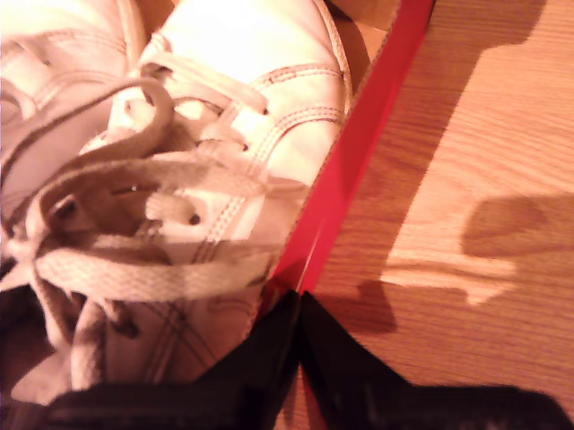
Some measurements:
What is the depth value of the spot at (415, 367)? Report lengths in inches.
7.4 in from the camera.
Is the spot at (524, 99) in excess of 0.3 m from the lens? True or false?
False.
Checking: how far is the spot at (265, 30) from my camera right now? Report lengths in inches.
I'd estimate 7.2 in.
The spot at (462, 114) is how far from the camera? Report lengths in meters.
That's 0.213 m.
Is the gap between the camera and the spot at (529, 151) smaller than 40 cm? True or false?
True.
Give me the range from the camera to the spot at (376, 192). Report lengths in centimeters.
It's roughly 21.0 cm from the lens.
